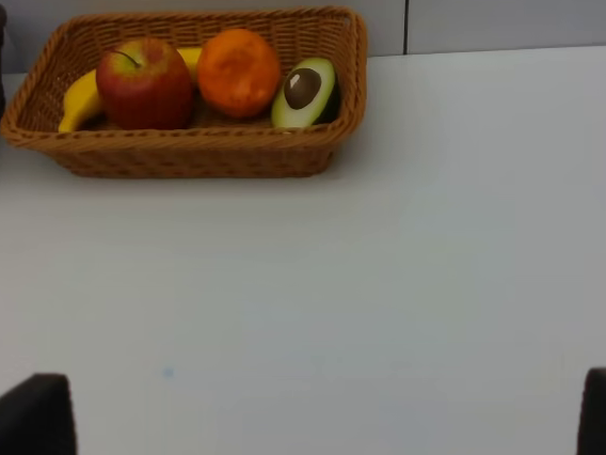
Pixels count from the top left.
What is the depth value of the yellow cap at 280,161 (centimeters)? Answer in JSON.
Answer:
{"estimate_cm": null}
